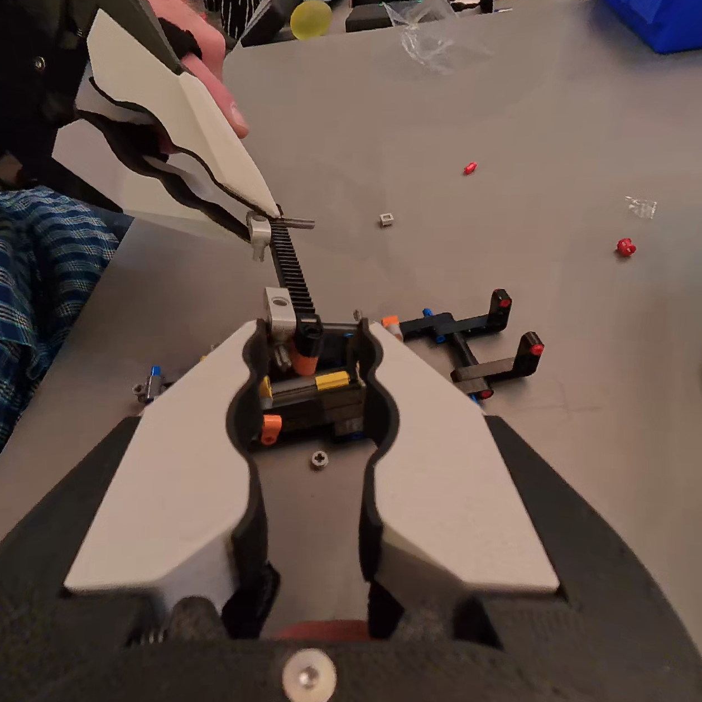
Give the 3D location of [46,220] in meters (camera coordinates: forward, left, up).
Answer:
(0.358, 0.255, 0.108)

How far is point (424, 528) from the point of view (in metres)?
0.07

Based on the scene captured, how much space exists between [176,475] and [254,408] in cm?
2.9

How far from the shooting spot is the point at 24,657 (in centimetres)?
5.0

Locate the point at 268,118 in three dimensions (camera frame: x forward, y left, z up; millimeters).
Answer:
(454, 85, 232)

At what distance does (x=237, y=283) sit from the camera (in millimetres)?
295

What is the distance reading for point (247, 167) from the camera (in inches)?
7.48

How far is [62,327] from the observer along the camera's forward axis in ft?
0.97

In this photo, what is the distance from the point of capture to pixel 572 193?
0.33 meters

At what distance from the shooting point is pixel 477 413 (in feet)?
0.32

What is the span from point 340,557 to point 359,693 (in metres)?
0.14

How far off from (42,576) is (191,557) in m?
0.02

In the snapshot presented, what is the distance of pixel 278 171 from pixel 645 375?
304 mm

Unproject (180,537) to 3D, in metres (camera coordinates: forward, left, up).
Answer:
(0.066, 0.026, -0.029)

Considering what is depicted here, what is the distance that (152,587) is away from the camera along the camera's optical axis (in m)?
0.06

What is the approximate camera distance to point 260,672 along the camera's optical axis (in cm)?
4.8
